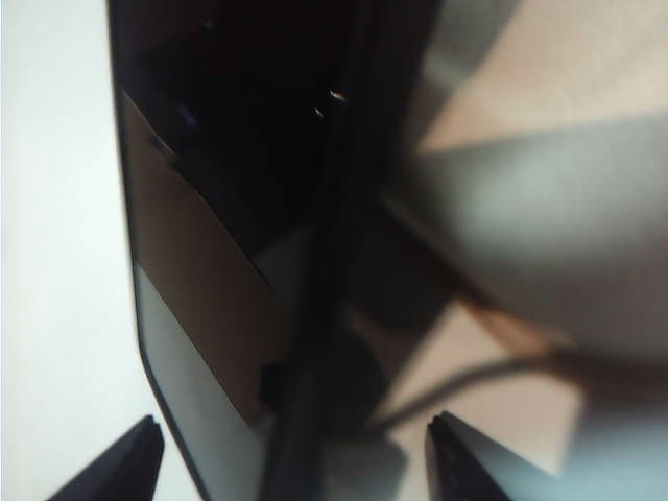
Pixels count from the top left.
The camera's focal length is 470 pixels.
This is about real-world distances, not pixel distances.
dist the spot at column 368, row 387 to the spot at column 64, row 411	0.17 m
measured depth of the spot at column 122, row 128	0.21 m
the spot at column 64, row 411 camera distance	0.22 m
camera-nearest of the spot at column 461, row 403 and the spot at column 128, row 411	the spot at column 461, row 403
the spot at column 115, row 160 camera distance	0.22 m
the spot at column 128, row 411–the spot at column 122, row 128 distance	0.12 m
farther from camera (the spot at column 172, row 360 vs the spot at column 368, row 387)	the spot at column 172, row 360
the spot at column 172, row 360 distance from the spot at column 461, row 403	0.11 m
